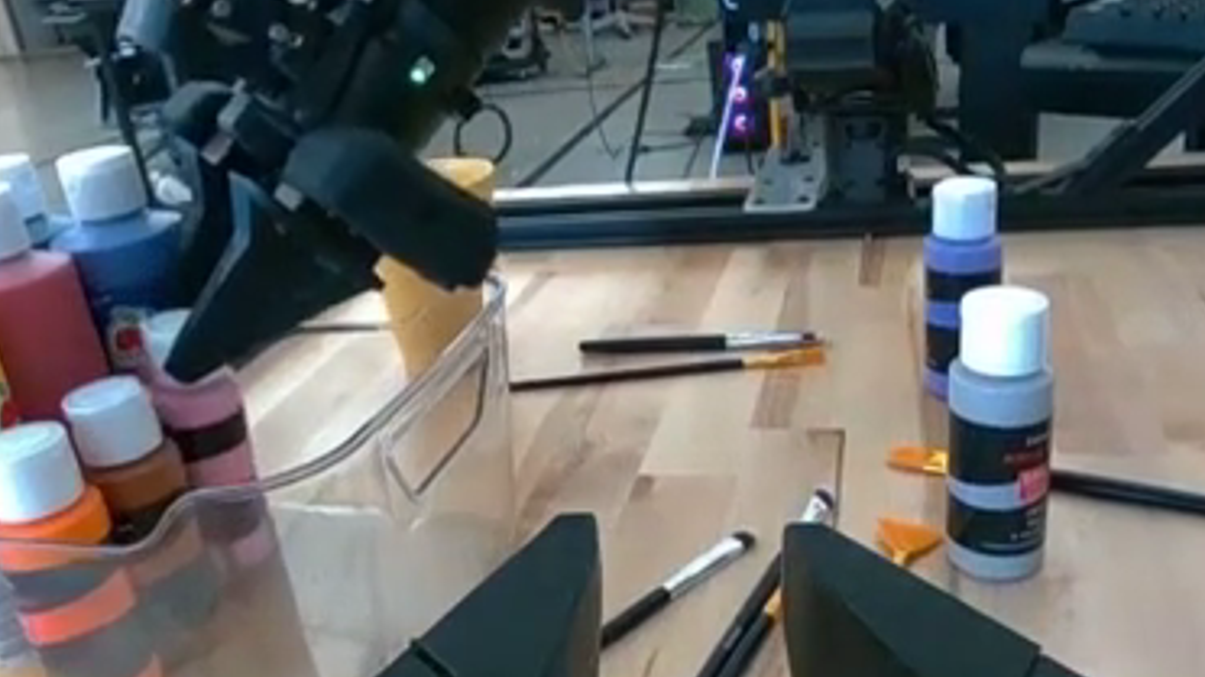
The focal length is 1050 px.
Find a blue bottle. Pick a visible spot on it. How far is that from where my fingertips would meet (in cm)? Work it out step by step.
Where the fingertips would meet: at (693, 562), depth ≈ 11.0 cm
Blue bottle: at (121, 241), depth ≈ 36.9 cm
Forward = object depth - fingertip depth = 36.9 - 11.0 = 25.9 cm
Right of the fingertips ≈ -17.7 cm
Down from the fingertips ≈ -6.7 cm
Straight-line distance = √(forward² + right² + down²) = √(25.9² + (-17.7)² + (-6.7)²) = 32.1 cm
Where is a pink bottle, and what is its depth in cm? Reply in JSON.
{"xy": [21, 283], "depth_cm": 35.2}
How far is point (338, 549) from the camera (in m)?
0.32
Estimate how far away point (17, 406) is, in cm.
35.1
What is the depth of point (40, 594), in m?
0.32
